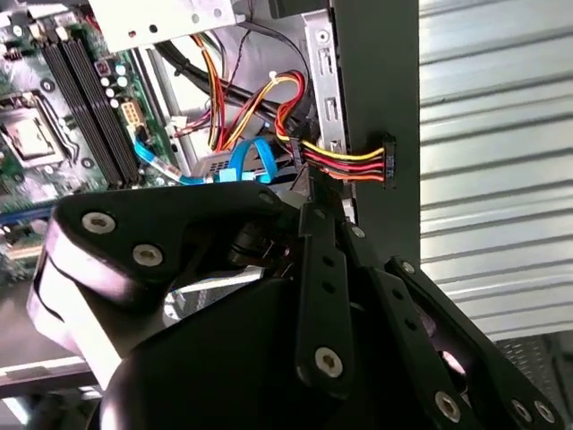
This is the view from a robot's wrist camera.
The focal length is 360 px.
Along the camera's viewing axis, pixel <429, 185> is 39 cm out.
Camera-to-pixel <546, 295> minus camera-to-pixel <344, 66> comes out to 32 cm.
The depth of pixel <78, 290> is 7 cm.
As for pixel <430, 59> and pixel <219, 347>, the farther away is pixel <430, 59>.
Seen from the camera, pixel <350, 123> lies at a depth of 17 cm.
